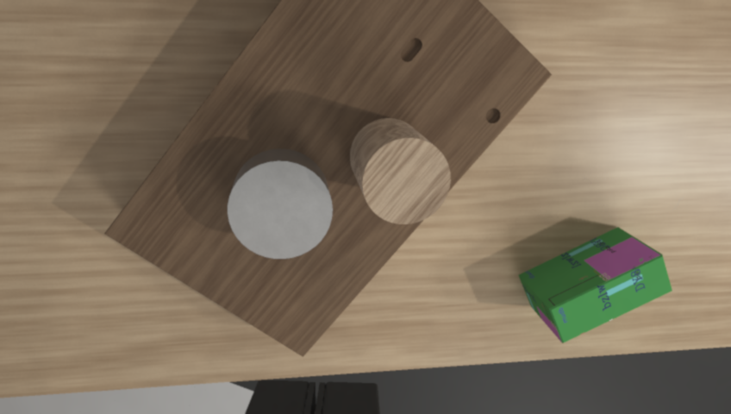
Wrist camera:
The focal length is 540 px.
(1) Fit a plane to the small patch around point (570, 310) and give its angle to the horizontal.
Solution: About 0°.
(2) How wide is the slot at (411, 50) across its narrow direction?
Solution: About 0.7 centimetres.
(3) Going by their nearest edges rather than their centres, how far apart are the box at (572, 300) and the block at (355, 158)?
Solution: About 8.8 centimetres.
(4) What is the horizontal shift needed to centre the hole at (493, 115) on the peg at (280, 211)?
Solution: About 11.4 centimetres.
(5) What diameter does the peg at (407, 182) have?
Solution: About 3.8 centimetres.
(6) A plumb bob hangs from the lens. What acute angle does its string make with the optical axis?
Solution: About 21°.
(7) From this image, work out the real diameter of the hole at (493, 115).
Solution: About 0.8 centimetres.
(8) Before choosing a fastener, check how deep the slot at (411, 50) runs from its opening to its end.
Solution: About 0.3 centimetres.
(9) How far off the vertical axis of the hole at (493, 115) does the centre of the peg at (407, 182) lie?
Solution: About 5.7 centimetres.
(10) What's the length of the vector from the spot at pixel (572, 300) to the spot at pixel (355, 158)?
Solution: About 15.1 centimetres.
